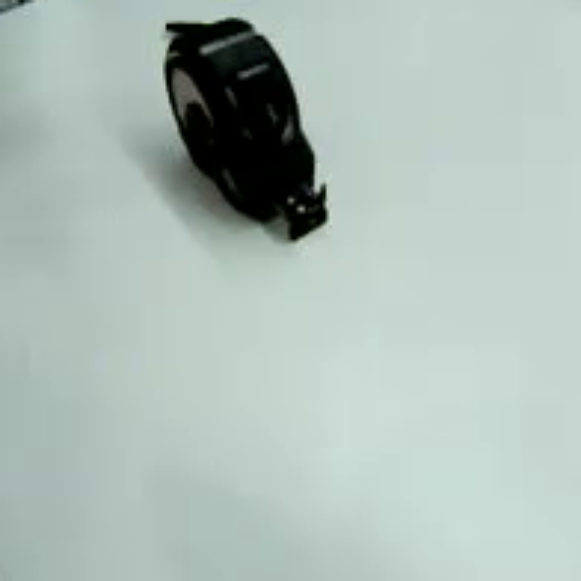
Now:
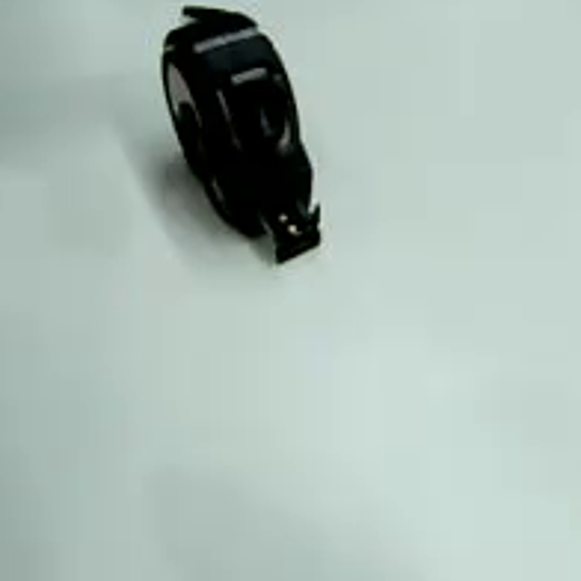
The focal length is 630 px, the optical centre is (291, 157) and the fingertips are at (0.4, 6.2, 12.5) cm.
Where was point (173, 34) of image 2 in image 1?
[175, 42]
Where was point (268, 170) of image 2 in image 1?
[274, 158]
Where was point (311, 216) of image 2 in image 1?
[317, 196]
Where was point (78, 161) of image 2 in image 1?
[88, 168]
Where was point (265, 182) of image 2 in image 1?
[272, 169]
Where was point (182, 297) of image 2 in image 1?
[192, 289]
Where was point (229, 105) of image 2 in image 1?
[238, 99]
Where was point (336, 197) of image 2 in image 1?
[334, 181]
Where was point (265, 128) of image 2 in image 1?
[272, 118]
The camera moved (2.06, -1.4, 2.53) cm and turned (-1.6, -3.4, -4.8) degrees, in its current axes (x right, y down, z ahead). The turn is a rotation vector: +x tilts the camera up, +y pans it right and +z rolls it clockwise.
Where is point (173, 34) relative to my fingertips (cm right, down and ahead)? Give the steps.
Same point in image 1: (175, 42)
Lens distortion: small
Without the rotation = (175, 42) rotated by (1.6, 3.4, 4.8) degrees = (223, 17)
Disparity in x = 223 - 173 = 50 px
Pixels from centre = 223 - 291 = -68 px
Depth = (focal length * move right - pixels from centre * move ahead) / disparity = (630 * 2.06 - (-68) * 2.53) / 50 = (1297.8 - (-172.04)) / 50 = 1469.84 / 50 = 29.4 cm
Right of the camera ~ -5.6 cm
Down from the camera ~ -5.9 cm
Offset = (right, down, depth) - fingertips = (-5.6, -5.9, 29.4) - (0.4, 6.2, 12.5) = (-6.0, -12.1, 16.9) cm
Between the fingers? no
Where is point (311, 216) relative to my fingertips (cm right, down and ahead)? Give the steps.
Same point in image 1: (317, 196)
Lens distortion: small
Without the rotation = (317, 196) rotated by (1.6, 3.4, 4.8) degrees = (352, 182)
Disparity in x = 352 - 311 = 41 px
Pixels from centre = 352 - 291 = 61 px
Depth = (focal length * move right - pixels from centre * move ahead) / disparity = (630 * 2.06 - 61 * 2.53) / 41 = (1297.8 - 154.33) / 41 = 1143.47 / 41 = 27.9 cm
Right of the camera = (x - centre x) * depth / focal length = (311 - 291) * 27.9 / 630 = 0.9 cm
Down from the camera = (y - centre y) * depth / focal length = (216 - 157) * 27.9 / 630 = 2.6 cm
Offset = (right, down, depth) - fingertips = (0.9, 2.6, 27.9) - (0.4, 6.2, 12.5) = (0.5, -3.6, 15.4) cm
Between the fingers? no
